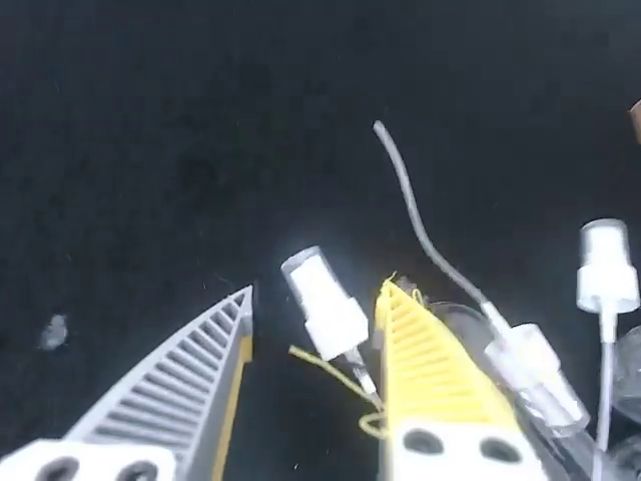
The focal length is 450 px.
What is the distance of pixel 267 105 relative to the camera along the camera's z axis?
0.227 m

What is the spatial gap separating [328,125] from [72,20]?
13.7 centimetres

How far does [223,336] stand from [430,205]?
0.144 meters

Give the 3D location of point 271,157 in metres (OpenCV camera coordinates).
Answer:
(-0.017, -0.036, 0.216)

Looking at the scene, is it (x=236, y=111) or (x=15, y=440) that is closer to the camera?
(x=15, y=440)

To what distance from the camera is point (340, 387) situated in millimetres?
182

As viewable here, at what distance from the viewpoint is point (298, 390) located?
178mm

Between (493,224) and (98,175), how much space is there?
0.607 ft

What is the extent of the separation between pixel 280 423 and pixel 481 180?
6.01 inches

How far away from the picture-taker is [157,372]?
0.093m

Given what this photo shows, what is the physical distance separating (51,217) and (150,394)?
12.9 centimetres

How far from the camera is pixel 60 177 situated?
0.637 ft

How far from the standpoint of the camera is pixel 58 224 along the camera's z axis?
0.186 metres

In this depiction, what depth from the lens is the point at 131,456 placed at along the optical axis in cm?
7.0

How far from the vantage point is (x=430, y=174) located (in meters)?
0.229

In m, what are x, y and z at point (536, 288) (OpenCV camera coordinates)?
(0.108, 0.026, 0.216)

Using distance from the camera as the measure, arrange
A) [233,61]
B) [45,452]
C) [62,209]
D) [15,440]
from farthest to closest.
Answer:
[233,61], [62,209], [15,440], [45,452]

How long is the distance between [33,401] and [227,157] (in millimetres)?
123

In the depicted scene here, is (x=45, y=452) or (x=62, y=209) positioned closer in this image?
(x=45, y=452)

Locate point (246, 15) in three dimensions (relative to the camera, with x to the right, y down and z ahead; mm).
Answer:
(-33, -117, 246)

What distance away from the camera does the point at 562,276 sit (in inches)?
8.70

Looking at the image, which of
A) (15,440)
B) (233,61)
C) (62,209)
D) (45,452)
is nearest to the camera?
(45,452)
